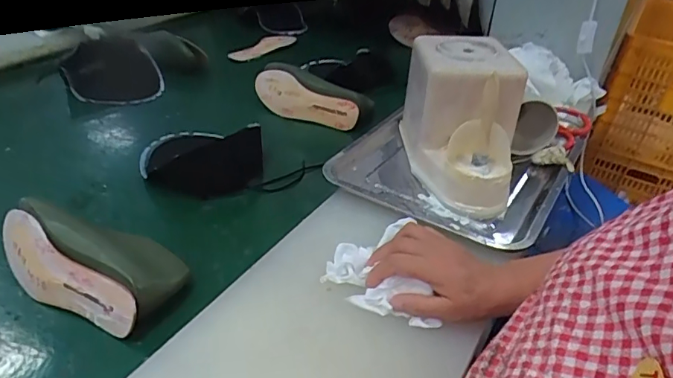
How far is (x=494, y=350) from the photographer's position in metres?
0.339

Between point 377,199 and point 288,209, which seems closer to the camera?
point 377,199

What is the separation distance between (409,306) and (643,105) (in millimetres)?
1434

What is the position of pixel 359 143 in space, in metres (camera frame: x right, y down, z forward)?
(0.035, -0.068, 0.734)

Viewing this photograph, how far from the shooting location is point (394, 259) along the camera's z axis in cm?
49.1

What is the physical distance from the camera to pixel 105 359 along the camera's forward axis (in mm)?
506

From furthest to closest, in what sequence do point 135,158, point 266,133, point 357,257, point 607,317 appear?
point 266,133 > point 135,158 > point 357,257 > point 607,317

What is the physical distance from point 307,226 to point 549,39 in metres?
0.713

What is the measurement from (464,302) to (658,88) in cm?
140.5

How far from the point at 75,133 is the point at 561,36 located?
0.971 m

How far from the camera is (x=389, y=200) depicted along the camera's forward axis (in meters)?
0.635

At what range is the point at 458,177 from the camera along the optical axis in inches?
24.28

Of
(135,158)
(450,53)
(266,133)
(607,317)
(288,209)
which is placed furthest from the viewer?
(266,133)

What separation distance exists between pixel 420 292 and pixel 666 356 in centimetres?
27.9

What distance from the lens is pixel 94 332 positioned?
0.525m

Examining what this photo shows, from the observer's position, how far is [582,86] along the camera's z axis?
93.4 centimetres

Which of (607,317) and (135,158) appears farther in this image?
(135,158)

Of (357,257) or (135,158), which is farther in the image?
(135,158)

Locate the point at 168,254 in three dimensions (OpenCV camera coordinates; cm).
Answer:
(-20.2, 7.8, 58.5)

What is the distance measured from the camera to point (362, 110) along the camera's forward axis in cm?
89.5

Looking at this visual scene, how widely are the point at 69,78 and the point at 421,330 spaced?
0.932 meters

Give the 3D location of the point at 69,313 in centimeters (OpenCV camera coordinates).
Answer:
(-29.6, 13.8, 54.0)

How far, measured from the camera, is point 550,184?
0.686 meters
